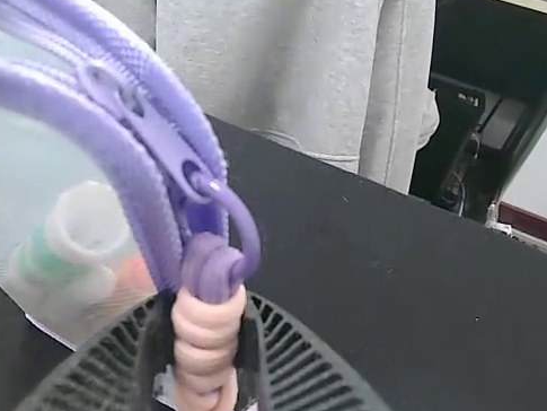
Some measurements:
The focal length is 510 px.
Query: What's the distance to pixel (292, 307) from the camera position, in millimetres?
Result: The distance between the lens and pixel (292, 307) is 300 mm.
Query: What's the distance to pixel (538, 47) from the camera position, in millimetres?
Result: The distance between the lens and pixel (538, 47) is 1461 mm.
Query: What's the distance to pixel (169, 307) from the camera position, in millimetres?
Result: The distance between the lens and pixel (169, 307) is 121 mm.
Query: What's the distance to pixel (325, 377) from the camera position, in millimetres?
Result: The distance between the lens and pixel (325, 377) is 97 mm.
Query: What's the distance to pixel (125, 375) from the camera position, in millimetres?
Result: The distance between the lens and pixel (125, 375) is 95 mm.
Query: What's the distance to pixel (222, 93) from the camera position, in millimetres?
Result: The distance between the lens and pixel (222, 93) is 723 mm.
